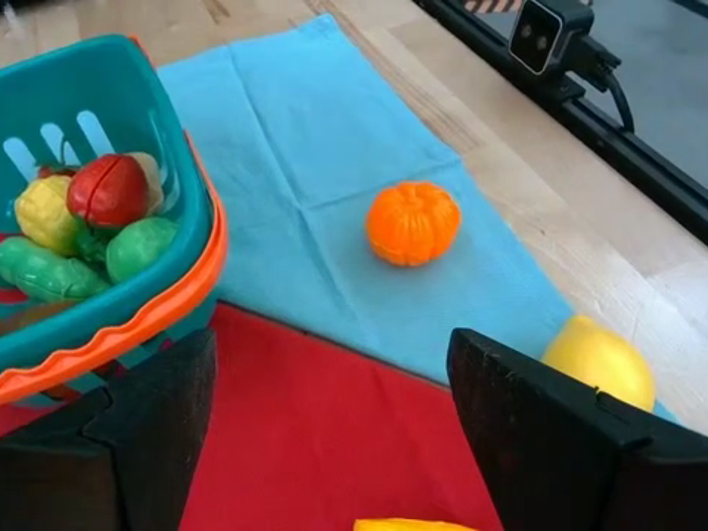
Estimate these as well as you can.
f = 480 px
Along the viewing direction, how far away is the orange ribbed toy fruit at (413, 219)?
261 mm

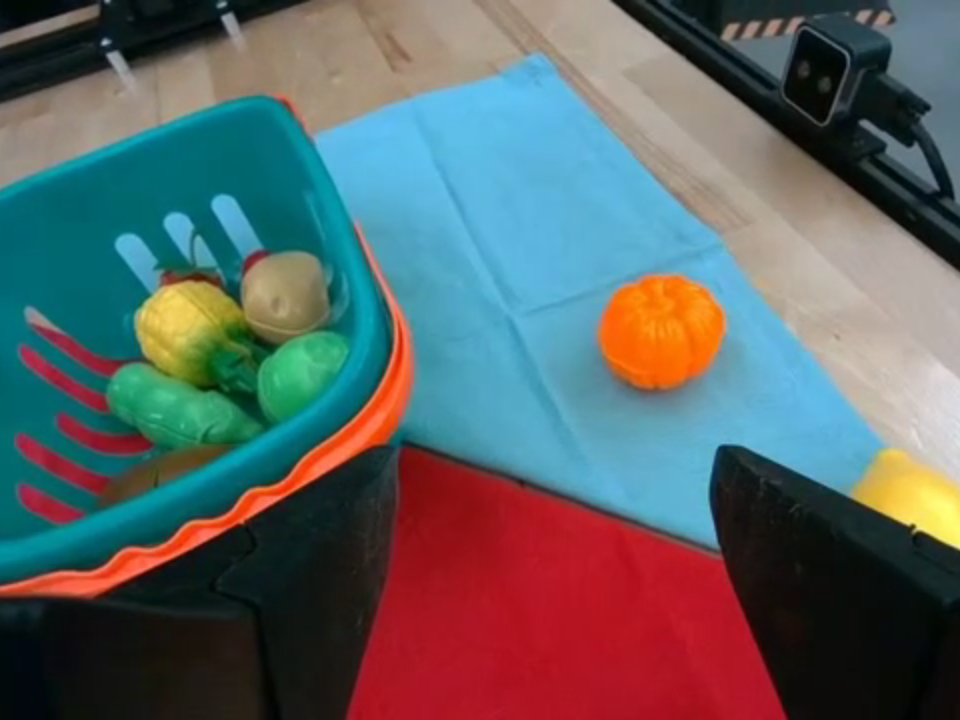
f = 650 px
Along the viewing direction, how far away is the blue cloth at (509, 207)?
384 mm

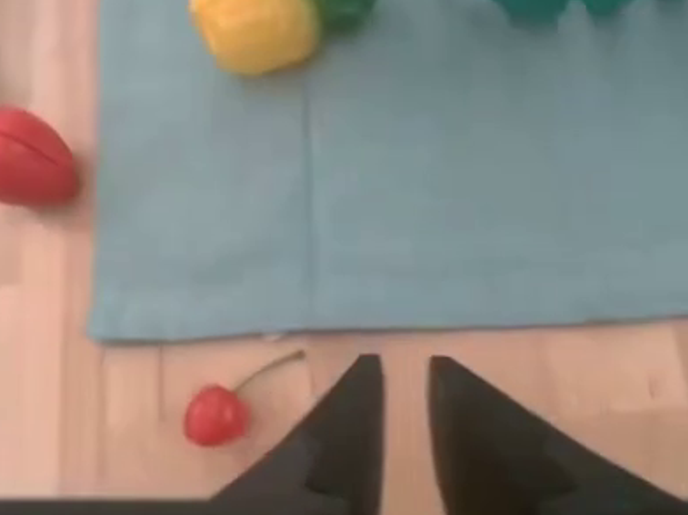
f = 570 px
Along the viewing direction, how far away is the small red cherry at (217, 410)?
225 mm

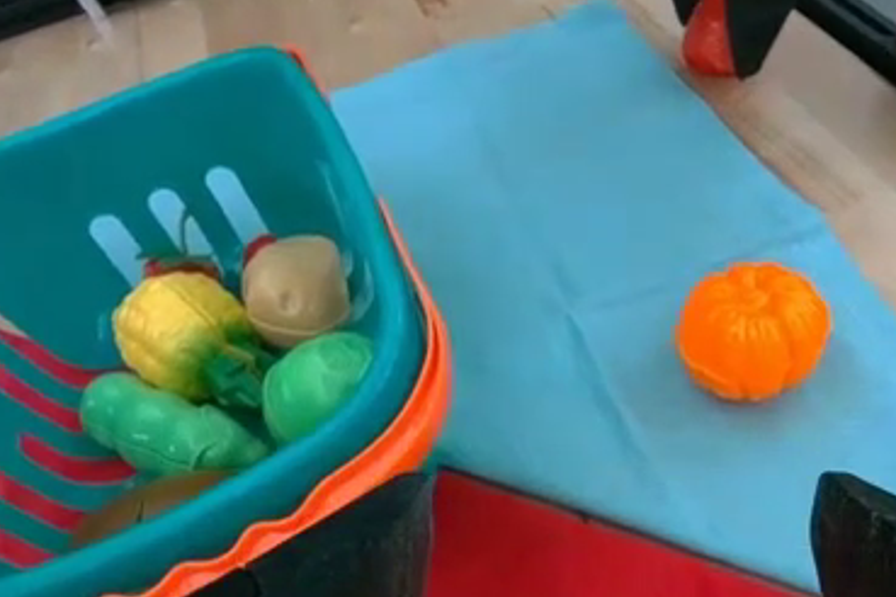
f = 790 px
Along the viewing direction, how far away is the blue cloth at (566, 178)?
384 mm

